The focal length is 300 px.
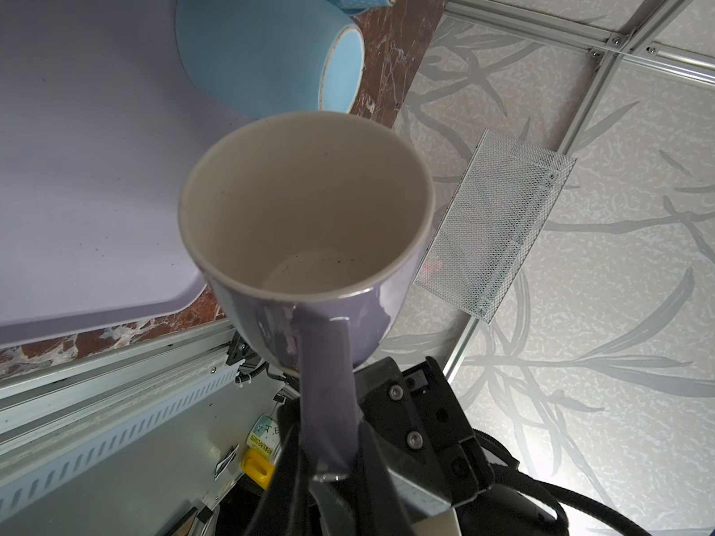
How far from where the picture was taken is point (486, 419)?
2.521 feet

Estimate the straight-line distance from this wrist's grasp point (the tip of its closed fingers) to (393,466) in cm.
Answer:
3.8

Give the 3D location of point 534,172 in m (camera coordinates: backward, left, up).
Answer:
(-0.692, -0.382, 0.196)

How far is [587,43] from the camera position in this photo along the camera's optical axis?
2.242 feet

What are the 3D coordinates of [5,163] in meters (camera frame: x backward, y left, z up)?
(-0.133, 0.174, 0.049)

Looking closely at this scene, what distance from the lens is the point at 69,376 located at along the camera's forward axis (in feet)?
0.712

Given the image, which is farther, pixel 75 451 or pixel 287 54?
pixel 75 451

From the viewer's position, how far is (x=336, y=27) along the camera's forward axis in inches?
6.73

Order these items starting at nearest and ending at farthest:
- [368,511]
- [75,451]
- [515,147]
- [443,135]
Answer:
1. [368,511]
2. [75,451]
3. [515,147]
4. [443,135]

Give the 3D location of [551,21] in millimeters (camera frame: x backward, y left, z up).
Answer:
(-691, -417, 501)

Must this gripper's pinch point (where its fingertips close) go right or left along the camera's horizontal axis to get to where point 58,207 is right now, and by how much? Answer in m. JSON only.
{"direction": "left", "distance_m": 0.167}

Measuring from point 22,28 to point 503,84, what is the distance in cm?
84.8

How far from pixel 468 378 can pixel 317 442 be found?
78.5cm

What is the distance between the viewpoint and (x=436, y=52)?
2.527 ft

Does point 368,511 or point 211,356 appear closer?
point 368,511

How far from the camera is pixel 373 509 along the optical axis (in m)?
0.061

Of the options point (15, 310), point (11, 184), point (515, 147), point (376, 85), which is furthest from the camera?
point (515, 147)

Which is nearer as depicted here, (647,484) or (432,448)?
(432,448)

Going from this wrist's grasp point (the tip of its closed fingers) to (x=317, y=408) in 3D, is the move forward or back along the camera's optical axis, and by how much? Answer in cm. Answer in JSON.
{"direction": "back", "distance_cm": 1.7}

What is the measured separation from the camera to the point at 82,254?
0.608 ft

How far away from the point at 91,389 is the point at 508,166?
79.4 cm

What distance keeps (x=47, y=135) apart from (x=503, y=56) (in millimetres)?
876

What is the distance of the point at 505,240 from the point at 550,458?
0.485 metres

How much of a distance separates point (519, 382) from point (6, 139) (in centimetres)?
88.6

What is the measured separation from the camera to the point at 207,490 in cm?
63.4

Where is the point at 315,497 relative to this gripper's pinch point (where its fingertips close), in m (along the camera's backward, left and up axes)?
(-0.024, 0.008, -0.034)

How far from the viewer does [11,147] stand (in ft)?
0.436
